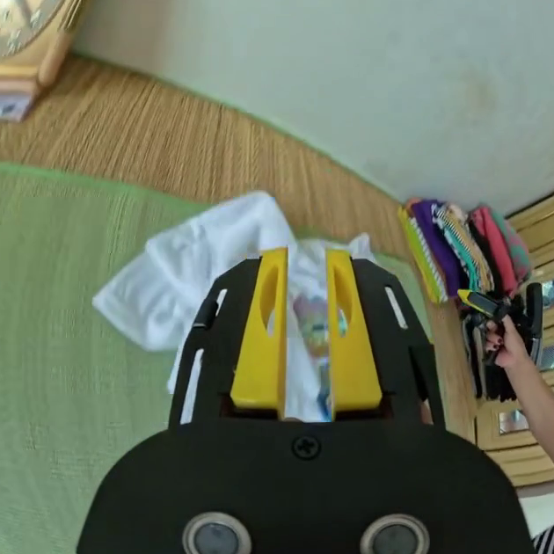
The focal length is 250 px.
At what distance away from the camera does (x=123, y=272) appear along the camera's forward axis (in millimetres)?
255

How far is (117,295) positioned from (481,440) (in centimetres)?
180.2

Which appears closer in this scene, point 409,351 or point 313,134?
point 409,351

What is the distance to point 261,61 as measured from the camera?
348mm

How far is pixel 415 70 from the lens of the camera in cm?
34.6

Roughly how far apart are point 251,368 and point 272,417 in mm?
16

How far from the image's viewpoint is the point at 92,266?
0.773 ft

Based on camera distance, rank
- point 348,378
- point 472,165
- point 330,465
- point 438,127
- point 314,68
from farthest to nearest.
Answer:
1. point 472,165
2. point 438,127
3. point 314,68
4. point 348,378
5. point 330,465

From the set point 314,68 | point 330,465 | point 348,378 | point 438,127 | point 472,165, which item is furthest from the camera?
point 472,165

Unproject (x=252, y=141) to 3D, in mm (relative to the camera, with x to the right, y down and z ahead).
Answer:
(-53, -266, 446)

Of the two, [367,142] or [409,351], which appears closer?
[409,351]

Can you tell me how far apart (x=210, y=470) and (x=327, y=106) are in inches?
23.27

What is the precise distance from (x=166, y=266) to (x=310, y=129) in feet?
1.50

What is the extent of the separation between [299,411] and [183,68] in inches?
23.86

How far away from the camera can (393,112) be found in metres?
0.46

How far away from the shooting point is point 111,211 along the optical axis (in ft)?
0.86

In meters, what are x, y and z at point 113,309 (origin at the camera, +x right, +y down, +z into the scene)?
(-0.176, 0.037, 0.238)

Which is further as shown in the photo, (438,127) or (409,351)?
(438,127)

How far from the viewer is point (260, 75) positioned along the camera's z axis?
0.38 m

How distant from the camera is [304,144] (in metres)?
0.55

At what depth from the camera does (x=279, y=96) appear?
42.5 centimetres

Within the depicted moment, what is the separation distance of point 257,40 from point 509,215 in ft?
5.00

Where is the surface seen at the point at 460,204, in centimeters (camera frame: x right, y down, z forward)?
(79.6, -31.1, 86.3)
